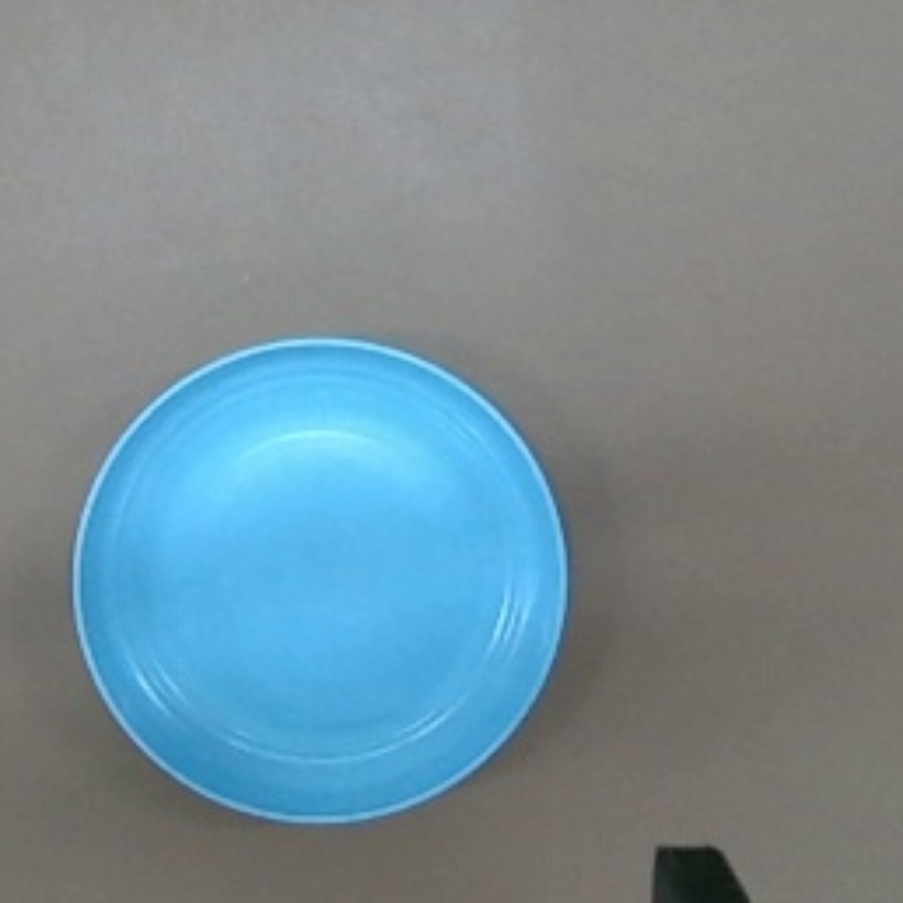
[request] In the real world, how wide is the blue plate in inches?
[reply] Looks like 7.8 in.
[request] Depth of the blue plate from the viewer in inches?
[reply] Roughly 22.2 in from the viewpoint.
